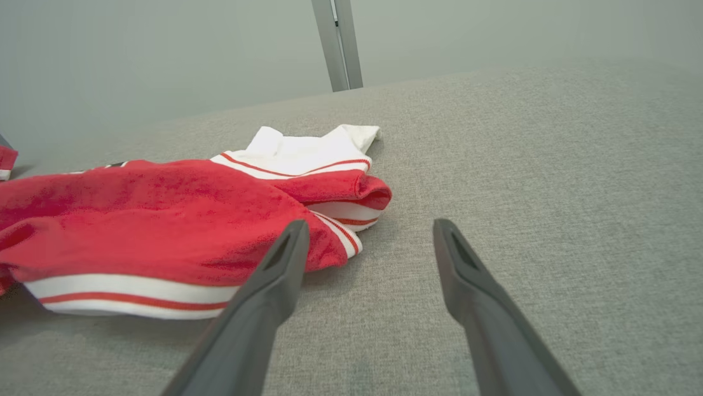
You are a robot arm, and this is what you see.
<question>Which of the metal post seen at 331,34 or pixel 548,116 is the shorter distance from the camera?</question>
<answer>Pixel 548,116.</answer>
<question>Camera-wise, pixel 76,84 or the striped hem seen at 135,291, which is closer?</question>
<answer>The striped hem seen at 135,291.</answer>
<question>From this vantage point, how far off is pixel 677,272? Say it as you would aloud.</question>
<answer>One hundred fifty-five millimetres.</answer>
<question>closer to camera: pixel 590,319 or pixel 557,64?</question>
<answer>Pixel 590,319.</answer>
